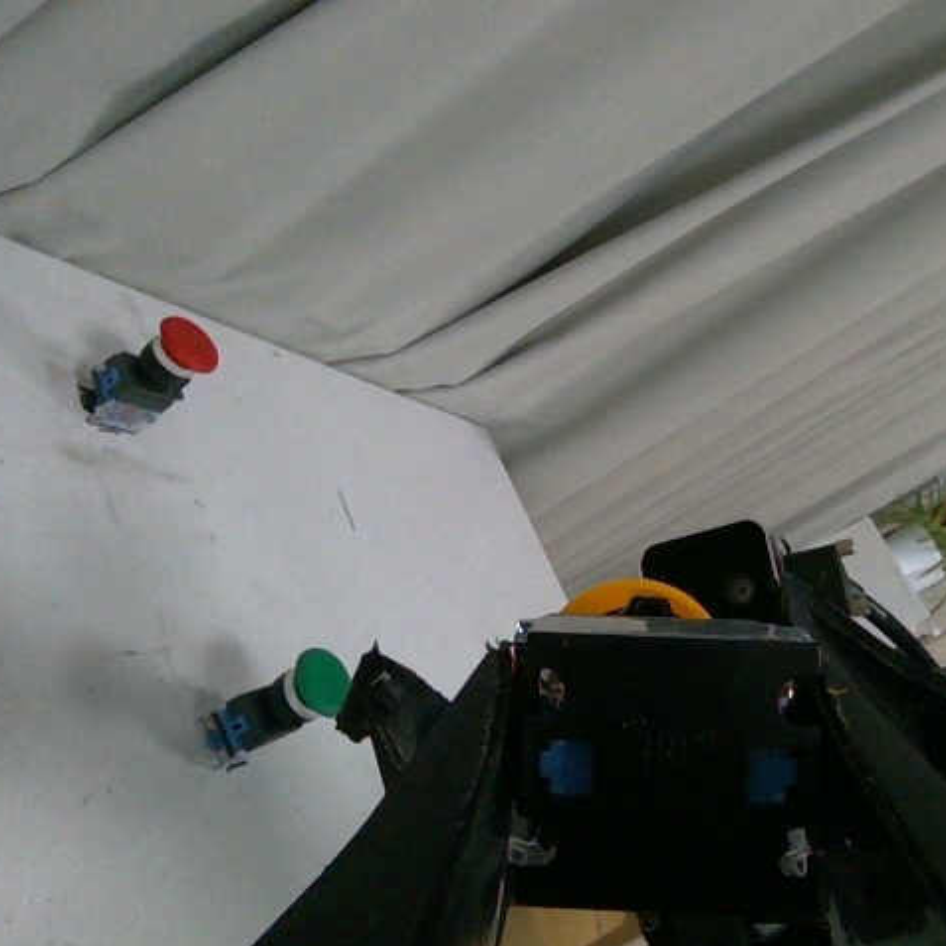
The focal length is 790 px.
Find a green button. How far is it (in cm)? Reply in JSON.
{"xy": [322, 683], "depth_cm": 41.0}
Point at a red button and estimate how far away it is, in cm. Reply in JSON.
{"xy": [185, 342], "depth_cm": 45.0}
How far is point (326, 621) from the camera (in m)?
0.555
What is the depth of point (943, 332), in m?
1.114
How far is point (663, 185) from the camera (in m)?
0.672
